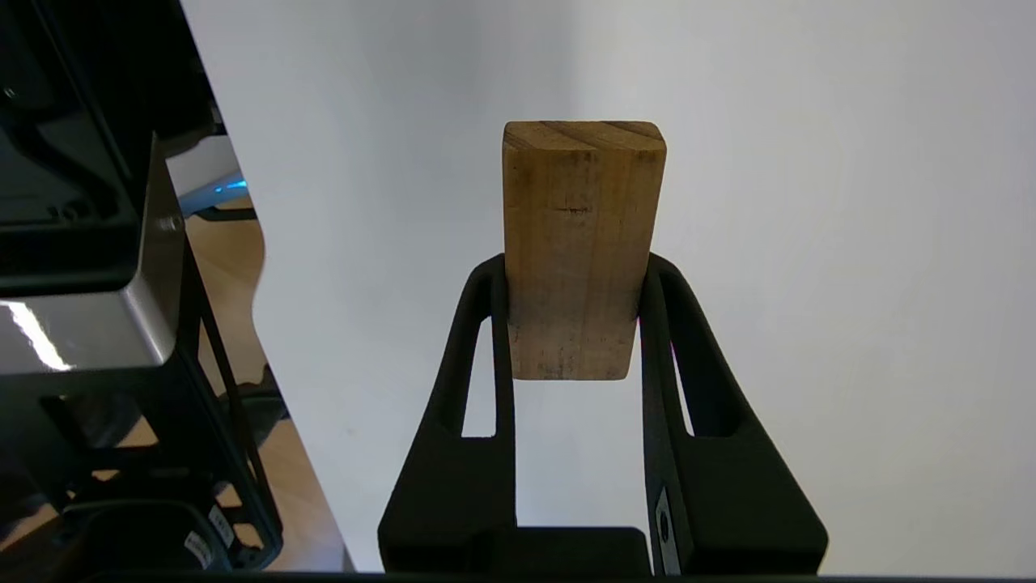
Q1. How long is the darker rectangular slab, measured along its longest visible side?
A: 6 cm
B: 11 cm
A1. A

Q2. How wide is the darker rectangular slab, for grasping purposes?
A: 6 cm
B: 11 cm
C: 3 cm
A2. C

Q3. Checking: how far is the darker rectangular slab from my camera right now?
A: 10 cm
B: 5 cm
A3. A

